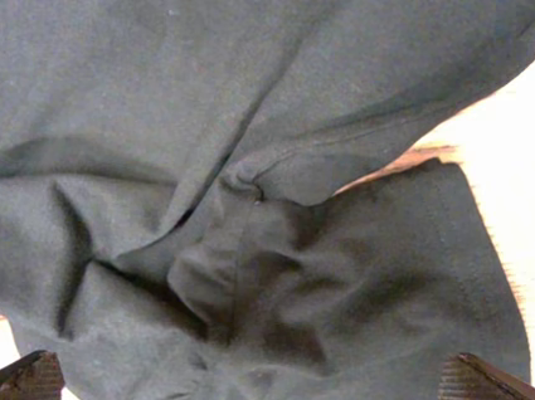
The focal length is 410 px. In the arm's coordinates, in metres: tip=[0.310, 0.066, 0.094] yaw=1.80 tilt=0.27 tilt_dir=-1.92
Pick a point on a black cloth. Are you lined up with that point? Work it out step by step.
Black cloth: at (110, 149)
Spot straight below the gripper: (301, 239)
Gap right in the picture ≈ -0.096 m
Gap up in the picture ≈ 0.040 m
Picture right, in the arm's axes = (cos(yaw), sin(yaw)) = (cos(1.80), sin(1.80)) = (-0.227, 0.974)
Picture up, in the arm's axes = (-sin(yaw), cos(yaw)) = (-0.974, -0.227)
Move = gap right × picture right + gap up × picture up = -0.096 × (-0.227, 0.974) + 0.040 × (-0.974, -0.227) = (-0.017, -0.103) m
New position = tip + move = (0.310, 0.066) + (-0.017, -0.103) = (0.293, -0.037) m
Length of the move = √((-0.017)² + (-0.103)²) = 0.104 m
Lined up (within 0.02 m)? 0.104 ≥ 0.02, so no
